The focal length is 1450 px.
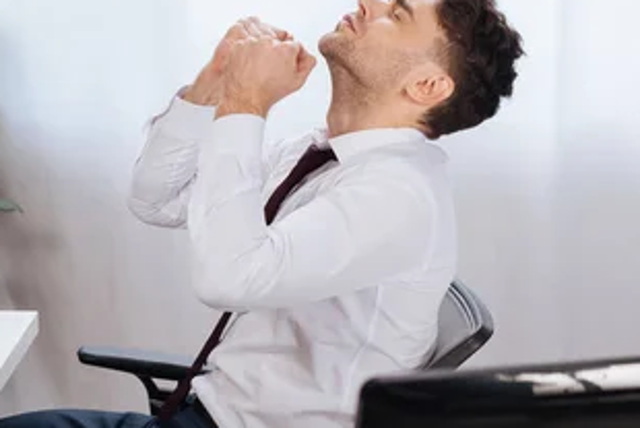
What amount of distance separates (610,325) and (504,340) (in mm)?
229

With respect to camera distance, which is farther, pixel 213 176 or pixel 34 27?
pixel 34 27

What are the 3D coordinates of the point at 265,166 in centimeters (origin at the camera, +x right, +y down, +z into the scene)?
(-9, -8, 247)

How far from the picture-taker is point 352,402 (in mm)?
2086

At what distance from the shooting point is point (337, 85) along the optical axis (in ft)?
7.32

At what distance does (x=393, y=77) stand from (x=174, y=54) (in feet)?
3.30

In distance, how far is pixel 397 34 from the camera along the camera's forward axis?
219 centimetres

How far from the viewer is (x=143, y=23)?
3072 mm

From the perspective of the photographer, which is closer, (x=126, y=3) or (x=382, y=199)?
(x=382, y=199)

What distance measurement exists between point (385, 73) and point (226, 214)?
13.9 inches

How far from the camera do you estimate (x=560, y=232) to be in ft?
10.4

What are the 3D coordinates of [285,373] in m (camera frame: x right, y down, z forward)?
(-0.05, 0.23, 2.13)

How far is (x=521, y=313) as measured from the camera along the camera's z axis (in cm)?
323

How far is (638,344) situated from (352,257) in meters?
1.42

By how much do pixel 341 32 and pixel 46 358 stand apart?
1427 mm

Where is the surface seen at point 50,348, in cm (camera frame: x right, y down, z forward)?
(-62, 31, 332)

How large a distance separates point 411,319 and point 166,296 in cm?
127

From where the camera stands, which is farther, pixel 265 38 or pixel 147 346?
pixel 147 346

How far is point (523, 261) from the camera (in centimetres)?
319

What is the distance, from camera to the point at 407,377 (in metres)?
1.00

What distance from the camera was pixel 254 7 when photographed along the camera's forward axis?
3.06 meters
